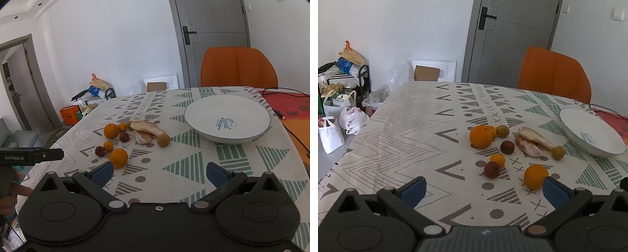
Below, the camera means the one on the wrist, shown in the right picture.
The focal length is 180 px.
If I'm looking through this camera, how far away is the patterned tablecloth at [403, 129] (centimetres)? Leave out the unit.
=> 32.7
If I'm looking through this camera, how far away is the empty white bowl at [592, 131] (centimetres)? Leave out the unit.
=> 41.9
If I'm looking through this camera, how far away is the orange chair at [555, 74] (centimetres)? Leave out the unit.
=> 86.8
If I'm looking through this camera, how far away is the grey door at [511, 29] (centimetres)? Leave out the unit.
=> 153.1
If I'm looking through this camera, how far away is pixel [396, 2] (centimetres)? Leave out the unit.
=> 126.2
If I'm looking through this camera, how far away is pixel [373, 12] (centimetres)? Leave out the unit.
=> 126.3
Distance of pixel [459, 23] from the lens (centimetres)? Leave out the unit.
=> 146.8
